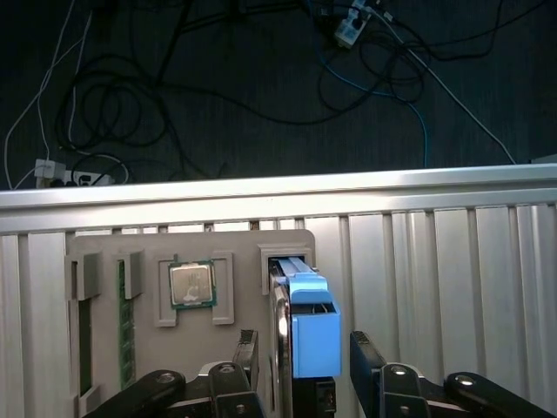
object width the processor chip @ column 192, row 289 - 3.4 cm
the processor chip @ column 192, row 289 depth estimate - 28.1 cm
